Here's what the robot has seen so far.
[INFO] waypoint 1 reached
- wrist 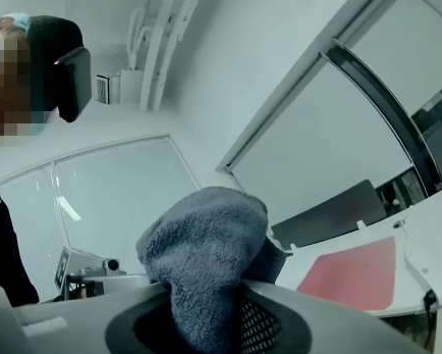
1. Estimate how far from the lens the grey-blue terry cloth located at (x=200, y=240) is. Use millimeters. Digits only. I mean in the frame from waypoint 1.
88
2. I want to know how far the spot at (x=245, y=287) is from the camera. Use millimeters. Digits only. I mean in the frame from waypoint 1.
79
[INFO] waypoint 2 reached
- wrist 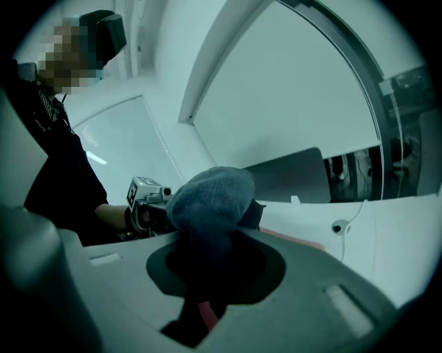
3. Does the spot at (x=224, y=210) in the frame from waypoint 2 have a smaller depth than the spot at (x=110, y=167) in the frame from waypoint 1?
yes
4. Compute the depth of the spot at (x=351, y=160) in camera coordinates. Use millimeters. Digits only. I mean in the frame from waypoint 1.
790
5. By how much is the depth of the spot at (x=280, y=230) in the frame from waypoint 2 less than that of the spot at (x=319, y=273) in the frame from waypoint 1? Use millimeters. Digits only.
198
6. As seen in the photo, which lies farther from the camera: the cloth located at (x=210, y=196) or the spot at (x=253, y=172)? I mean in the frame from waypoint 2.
spot at (x=253, y=172)
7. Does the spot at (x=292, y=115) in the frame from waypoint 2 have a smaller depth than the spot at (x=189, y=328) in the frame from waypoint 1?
no
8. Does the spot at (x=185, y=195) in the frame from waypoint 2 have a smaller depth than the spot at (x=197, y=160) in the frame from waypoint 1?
yes
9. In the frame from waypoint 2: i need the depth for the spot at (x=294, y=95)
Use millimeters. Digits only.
342
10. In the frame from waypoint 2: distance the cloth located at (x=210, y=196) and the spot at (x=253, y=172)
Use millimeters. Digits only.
495
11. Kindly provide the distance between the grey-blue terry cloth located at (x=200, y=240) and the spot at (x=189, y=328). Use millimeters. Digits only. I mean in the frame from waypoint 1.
54
